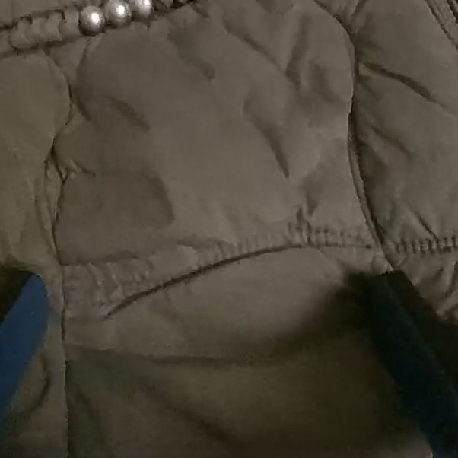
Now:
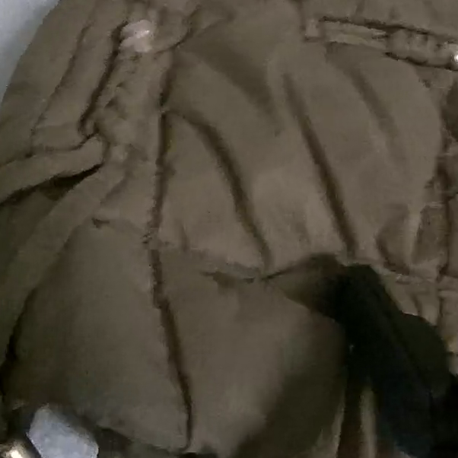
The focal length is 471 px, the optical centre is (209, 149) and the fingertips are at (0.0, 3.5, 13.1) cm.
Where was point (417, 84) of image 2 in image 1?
[45, 68]
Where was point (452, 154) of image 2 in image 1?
[71, 128]
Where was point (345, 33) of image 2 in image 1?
out of view
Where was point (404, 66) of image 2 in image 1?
[31, 56]
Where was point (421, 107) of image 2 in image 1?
[40, 91]
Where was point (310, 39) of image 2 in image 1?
out of view
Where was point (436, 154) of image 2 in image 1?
[54, 134]
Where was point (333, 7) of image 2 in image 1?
out of view
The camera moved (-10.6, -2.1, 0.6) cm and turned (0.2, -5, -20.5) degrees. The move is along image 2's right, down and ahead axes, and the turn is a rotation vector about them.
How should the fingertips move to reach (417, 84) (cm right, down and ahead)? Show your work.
Match in image 1: (45, 68)
Lens distortion: too large to triangulate
Depth ≈ 15.2 cm
Right of the camera ≈ 7.3 cm
Down from the camera ≈ -2.3 cm
Offset = (right, down, depth) − fingertips = (7.3, -2.3, 15.2) − (0.0, 3.5, 13.1) = (7.3, -5.8, 2.1) cm
Between the fingers? no
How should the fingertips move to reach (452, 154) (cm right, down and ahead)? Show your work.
Match in image 1: (71, 128)
Lens distortion: too large to triangulate
Depth ≈ 13.8 cm
Right of the camera ≈ 7.9 cm
Down from the camera ≈ 0.2 cm
Offset = (right, down, depth) − fingertips = (7.9, 0.2, 13.8) − (0.0, 3.5, 13.1) = (7.9, -3.3, 0.7) cm
Between the fingers? no
